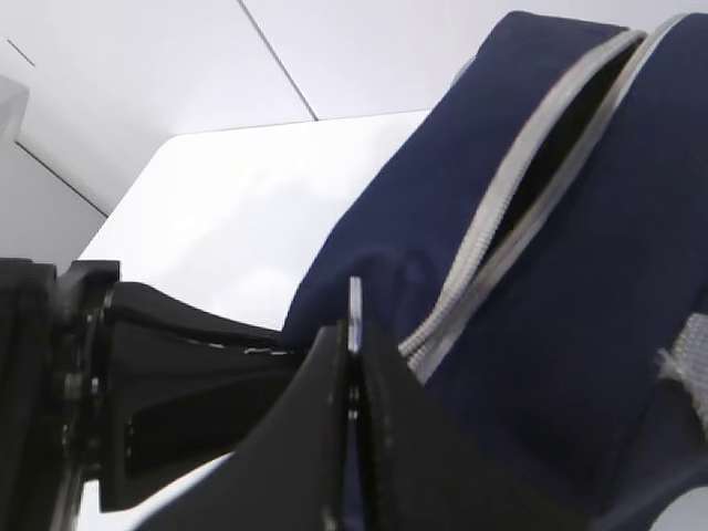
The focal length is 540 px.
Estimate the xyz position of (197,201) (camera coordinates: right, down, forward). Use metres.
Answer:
(-0.202, -0.055, 0.690)

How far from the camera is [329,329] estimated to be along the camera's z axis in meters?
0.113

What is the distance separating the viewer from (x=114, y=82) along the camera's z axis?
0.786 meters

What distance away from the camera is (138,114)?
0.832 metres

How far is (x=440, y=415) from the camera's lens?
0.082m

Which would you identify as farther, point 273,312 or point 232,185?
point 232,185

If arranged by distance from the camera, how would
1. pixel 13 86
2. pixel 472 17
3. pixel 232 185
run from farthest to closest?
pixel 13 86, pixel 232 185, pixel 472 17

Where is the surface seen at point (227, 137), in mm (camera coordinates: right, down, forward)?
(-180, -149, 756)

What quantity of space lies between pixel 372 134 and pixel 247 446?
1.829ft

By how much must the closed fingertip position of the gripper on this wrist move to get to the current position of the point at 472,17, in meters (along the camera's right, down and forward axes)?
(0.107, -0.233, 0.376)

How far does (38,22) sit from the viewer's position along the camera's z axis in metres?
0.737

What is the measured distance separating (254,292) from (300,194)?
127 mm

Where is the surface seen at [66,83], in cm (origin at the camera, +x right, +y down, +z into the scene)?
(-44.1, -24.6, 83.4)

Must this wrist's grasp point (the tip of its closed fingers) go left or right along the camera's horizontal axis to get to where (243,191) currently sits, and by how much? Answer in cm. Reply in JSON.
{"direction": "left", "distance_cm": 13.5}

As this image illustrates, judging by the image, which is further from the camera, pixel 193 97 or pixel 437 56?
pixel 193 97

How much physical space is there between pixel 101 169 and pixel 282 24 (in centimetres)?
61.6

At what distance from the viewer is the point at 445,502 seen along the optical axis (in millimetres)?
60

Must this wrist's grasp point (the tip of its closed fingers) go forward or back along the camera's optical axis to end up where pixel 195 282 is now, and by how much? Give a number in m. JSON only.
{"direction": "forward", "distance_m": 0.469}

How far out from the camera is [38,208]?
108.2cm

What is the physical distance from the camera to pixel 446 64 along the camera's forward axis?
549 mm

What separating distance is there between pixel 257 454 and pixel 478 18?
500 millimetres

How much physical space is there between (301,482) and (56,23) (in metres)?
0.830

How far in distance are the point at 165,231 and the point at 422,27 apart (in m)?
0.390

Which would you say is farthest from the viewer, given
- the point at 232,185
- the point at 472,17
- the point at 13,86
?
the point at 13,86

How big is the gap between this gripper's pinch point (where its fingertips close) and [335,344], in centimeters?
1.8

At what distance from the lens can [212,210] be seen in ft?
2.165

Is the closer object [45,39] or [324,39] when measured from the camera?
[324,39]
